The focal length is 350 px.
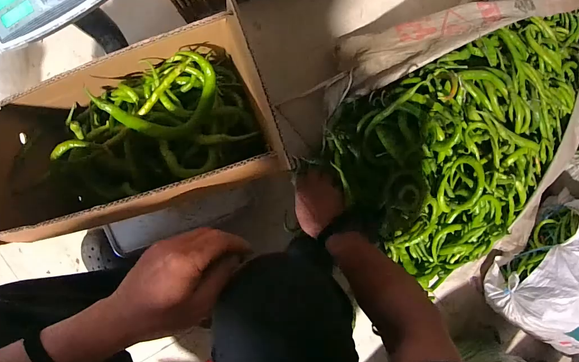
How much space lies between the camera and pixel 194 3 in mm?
571

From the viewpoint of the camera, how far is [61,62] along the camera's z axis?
0.637 meters

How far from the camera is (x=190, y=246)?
0.888 feet

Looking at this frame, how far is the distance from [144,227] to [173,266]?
0.394 meters

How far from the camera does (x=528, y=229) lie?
2.423ft

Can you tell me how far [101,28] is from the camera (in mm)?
543

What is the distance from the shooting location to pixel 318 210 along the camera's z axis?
24.89 inches

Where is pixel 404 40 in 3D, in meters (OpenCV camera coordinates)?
(0.234, -0.266, 0.616)

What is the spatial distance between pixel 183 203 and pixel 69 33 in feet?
1.577

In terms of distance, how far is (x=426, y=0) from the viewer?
0.731 m

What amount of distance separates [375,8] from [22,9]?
72.0 centimetres

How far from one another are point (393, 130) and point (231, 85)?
0.331 meters

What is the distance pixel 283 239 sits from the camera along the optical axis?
2.353ft

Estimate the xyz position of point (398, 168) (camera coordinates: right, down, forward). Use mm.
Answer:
(199, -17, 611)

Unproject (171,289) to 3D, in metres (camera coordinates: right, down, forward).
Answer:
(-0.087, 0.088, 0.248)

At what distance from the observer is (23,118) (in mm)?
401
